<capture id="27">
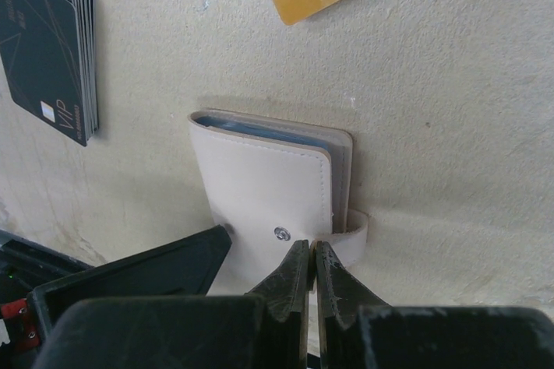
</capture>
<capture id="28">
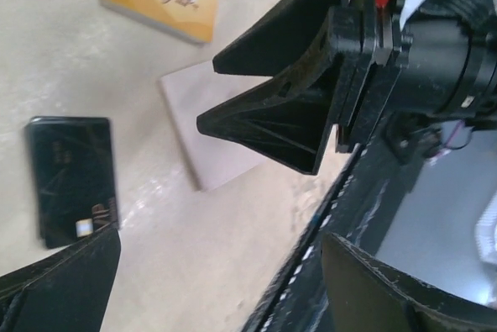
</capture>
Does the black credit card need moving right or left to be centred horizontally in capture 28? Right
